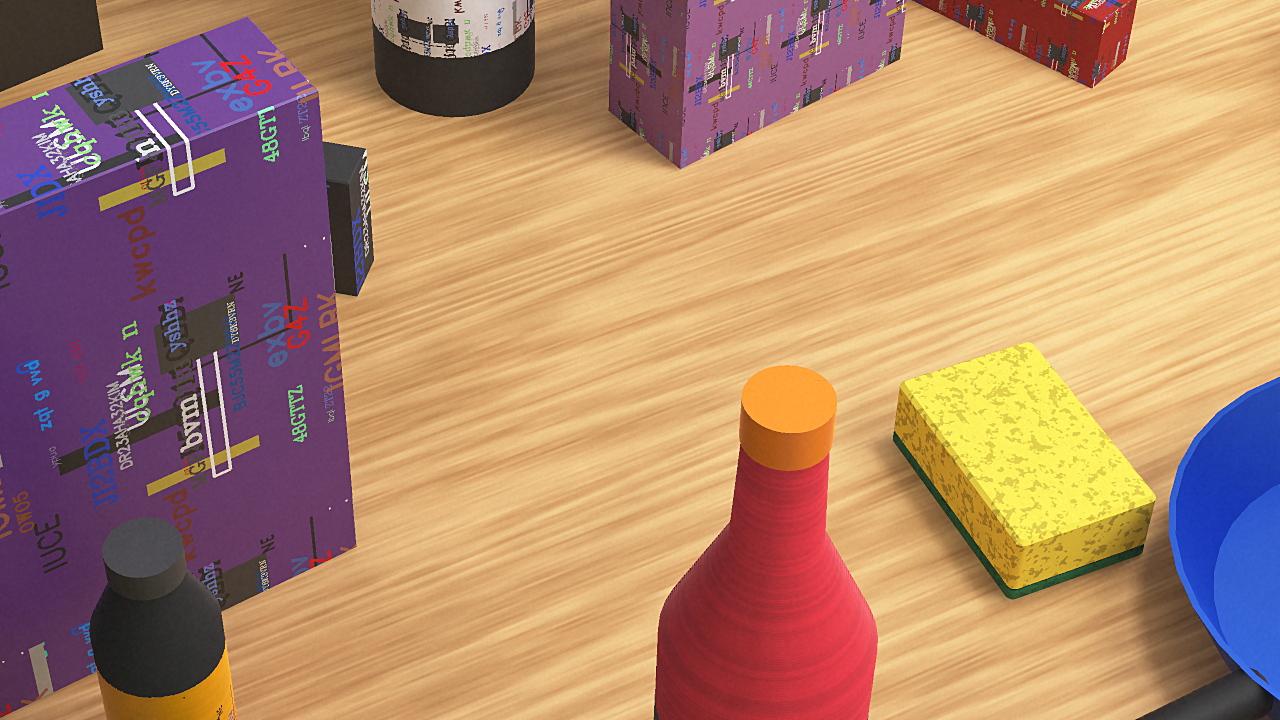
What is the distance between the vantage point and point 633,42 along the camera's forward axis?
4.316 feet

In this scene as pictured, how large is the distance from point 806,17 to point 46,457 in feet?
1.687

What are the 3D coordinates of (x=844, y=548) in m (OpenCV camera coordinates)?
(0.093, 0.086, 1.147)

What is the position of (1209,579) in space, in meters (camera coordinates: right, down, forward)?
(0.254, 0.098, 1.127)

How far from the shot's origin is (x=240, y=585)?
1108mm

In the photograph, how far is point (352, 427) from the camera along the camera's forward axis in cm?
119.4

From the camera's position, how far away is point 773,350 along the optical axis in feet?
4.062

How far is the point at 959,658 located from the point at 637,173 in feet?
1.157

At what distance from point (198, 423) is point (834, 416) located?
34.1 cm

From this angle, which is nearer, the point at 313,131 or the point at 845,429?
the point at 313,131

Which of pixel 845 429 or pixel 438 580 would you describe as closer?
pixel 438 580

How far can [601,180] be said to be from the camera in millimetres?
1327

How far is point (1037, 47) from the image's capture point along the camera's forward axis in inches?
55.15

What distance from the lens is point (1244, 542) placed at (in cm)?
115.0

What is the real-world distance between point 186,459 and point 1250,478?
0.485m

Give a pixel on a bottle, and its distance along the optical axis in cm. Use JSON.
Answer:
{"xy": [158, 631], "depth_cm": 95.4}

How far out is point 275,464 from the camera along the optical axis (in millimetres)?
1073

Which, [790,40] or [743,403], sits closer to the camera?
[743,403]
